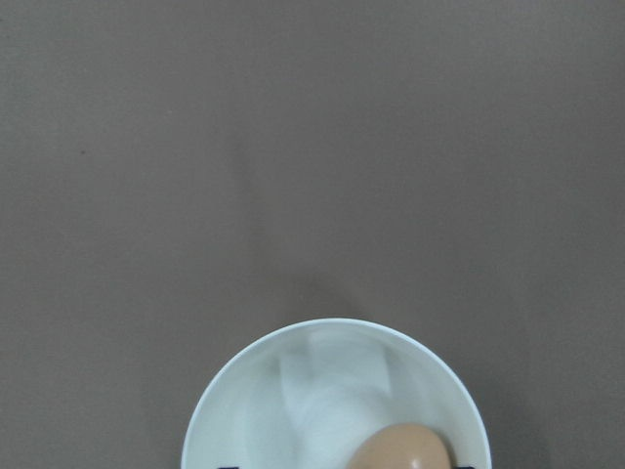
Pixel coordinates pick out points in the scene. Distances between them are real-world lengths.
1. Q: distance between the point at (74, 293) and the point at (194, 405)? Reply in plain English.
~8.1 cm
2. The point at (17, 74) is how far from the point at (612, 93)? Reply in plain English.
About 29.5 cm.
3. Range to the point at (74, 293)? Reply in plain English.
I'd say 22.4 cm.
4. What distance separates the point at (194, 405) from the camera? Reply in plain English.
I'd estimate 22.4 cm.
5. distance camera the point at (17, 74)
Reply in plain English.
Roughly 22.6 cm.
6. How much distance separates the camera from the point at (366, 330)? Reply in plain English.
Roughly 19.3 cm.
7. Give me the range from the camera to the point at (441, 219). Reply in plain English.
That's 22.2 cm.
